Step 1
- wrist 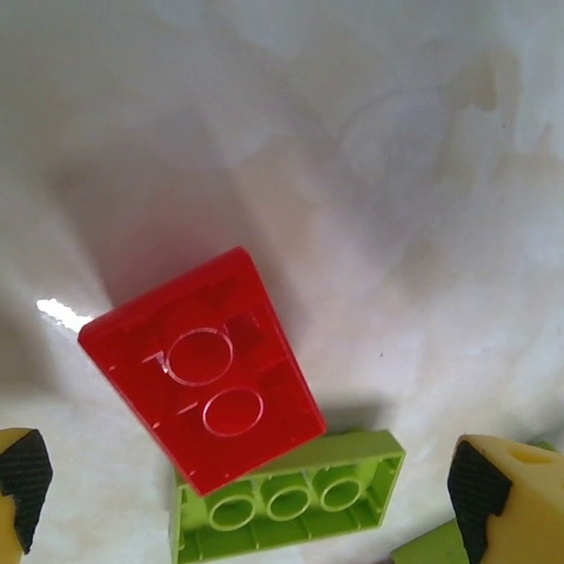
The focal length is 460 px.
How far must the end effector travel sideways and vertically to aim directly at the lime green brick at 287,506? right 0.4 inches, then down 1.6 inches
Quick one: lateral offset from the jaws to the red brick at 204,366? left 0.3 inches
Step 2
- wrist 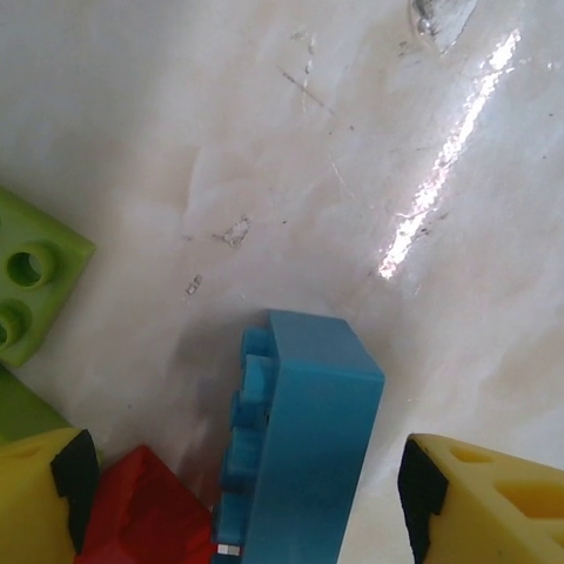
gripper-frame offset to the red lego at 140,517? left 0.9 inches, then down 0.7 inches, then back 0.1 inches
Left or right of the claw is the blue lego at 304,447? right
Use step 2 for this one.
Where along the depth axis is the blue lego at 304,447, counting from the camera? 3.3 inches
